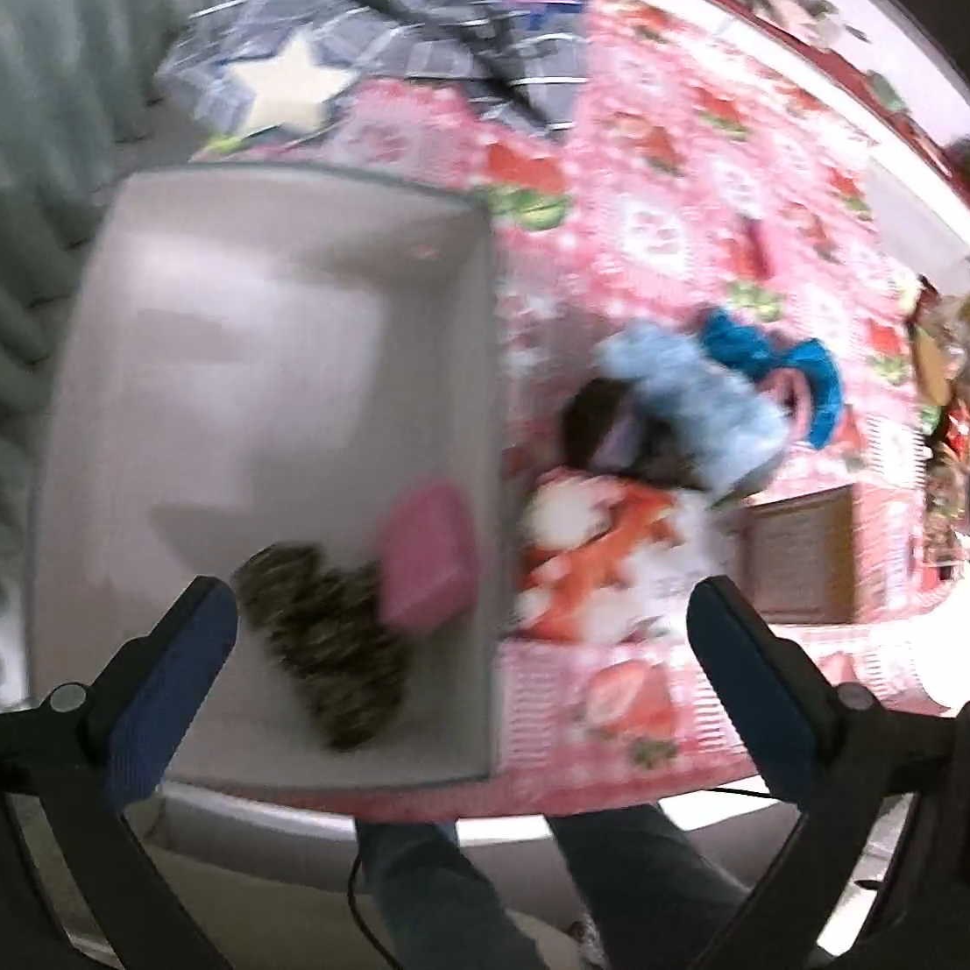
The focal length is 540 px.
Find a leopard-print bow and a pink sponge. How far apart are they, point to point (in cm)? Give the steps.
Leopard-print bow: pixel (325, 641), depth ~ 24.1 cm
Pink sponge: pixel (430, 554), depth ~ 23.9 cm
Difference across the image ~ 7.0 cm
Depth difference = 24.1 - 23.9 = 0.2 cm
Total distance = sqrt(difference across the image**2 + depth difference**2) = sqrt(7.0**2 + 0.2**2) = 7.0 cm
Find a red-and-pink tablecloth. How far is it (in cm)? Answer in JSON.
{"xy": [719, 199], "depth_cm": 47.2}
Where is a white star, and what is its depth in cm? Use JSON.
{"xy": [290, 81], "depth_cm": 33.8}
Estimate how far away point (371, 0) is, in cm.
34.4
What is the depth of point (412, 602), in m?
0.23
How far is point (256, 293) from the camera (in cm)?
31.5
